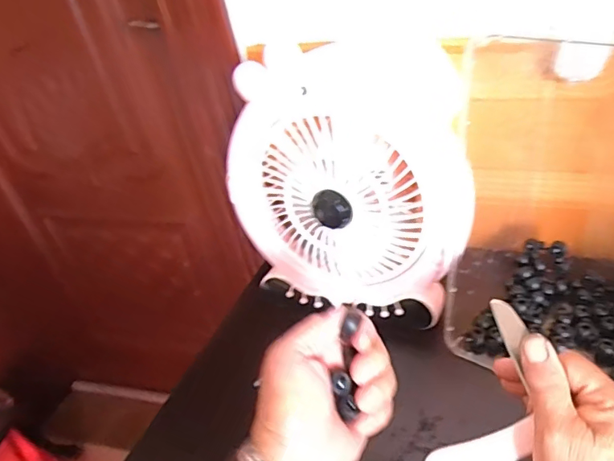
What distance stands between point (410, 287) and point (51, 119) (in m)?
0.851

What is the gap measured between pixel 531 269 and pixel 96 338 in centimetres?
138.9

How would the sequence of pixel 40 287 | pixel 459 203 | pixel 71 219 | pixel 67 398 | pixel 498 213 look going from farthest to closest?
pixel 67 398
pixel 40 287
pixel 71 219
pixel 498 213
pixel 459 203

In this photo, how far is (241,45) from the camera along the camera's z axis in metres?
0.558

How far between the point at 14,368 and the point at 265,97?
1.331 metres

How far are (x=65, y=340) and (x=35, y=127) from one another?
2.364 ft

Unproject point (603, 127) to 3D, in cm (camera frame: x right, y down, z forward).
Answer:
(29.7, -10.3, 45.4)

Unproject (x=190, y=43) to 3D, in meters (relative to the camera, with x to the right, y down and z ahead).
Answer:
(-0.128, -0.211, 0.574)

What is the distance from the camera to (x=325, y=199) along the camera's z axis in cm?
45.7

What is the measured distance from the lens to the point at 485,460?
0.302m

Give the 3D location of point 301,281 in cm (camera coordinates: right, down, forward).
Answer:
(-0.4, 5.5, 53.6)

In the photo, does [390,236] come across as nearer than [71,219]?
Yes

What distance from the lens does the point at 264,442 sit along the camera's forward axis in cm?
28.5

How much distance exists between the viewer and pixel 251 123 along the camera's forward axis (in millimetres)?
486

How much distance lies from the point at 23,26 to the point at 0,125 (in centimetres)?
28.7

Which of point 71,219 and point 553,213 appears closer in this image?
point 553,213

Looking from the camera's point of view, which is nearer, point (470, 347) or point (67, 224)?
point (470, 347)

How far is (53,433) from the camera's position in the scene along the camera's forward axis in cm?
163.3

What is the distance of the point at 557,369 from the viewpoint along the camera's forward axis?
28.3 centimetres

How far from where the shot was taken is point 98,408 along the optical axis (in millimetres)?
1695

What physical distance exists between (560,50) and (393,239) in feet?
0.757

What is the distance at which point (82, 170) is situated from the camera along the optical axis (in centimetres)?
106.3

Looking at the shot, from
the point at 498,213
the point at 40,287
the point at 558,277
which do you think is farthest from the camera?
the point at 40,287
